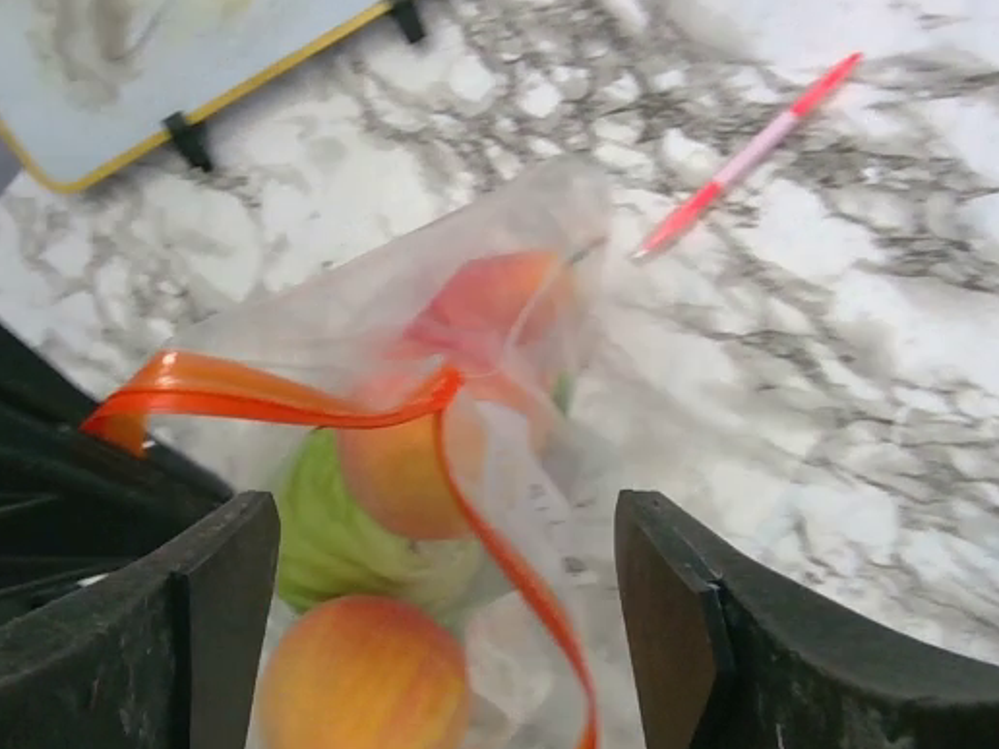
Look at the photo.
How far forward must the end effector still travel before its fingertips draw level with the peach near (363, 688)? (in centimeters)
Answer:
About 2.1 cm
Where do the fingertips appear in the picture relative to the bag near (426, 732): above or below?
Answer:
Above
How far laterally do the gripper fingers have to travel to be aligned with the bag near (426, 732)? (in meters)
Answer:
0.012 m to the left
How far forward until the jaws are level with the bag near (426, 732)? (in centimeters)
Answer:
About 1.1 cm
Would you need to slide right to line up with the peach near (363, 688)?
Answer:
No
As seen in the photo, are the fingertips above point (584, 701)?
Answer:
Yes
